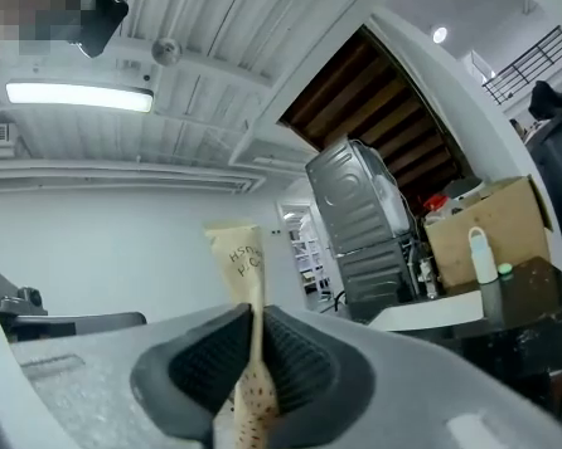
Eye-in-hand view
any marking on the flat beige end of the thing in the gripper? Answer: Yes, there's dark handwritten-looking lettering on it.
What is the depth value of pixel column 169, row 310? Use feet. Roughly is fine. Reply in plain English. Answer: 6 feet, roughly.
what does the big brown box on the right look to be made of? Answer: It looks like cardboard.
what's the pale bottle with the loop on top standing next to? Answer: a brown cardboard box
